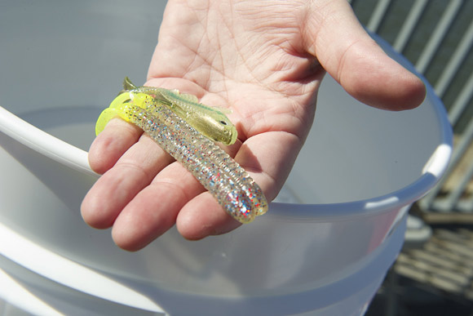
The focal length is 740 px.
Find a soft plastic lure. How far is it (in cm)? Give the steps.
Location: (192, 153)
Endpoints: (118, 96), (265, 211)
Apparent span = sqrt((265 - 118)**2 + (211 - 96)**2) = 187 px
Physical span ~ 7.8 cm
Distance from the camera = focal length * physical span / apparent span = 740 * 7.8 / 187 = 30.9 cm
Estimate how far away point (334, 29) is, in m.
0.326
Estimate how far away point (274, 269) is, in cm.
29.6
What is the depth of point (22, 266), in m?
0.297
